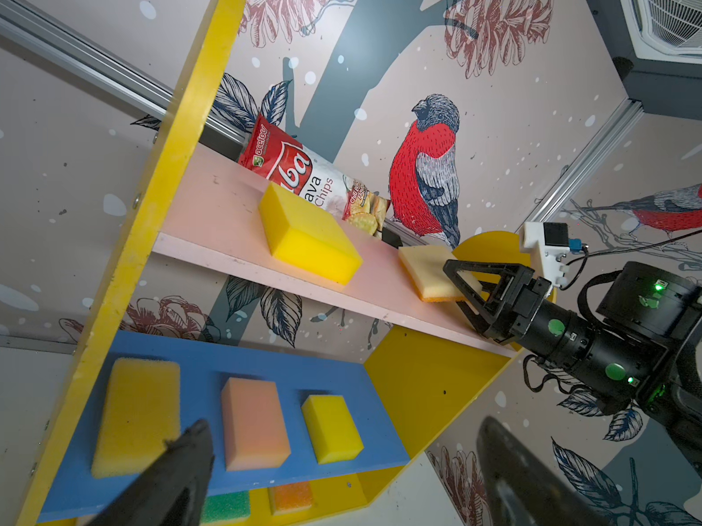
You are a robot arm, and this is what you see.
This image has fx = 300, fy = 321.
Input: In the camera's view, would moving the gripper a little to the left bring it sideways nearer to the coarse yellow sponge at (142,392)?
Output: Yes
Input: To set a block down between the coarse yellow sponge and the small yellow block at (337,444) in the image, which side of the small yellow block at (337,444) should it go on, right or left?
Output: Left
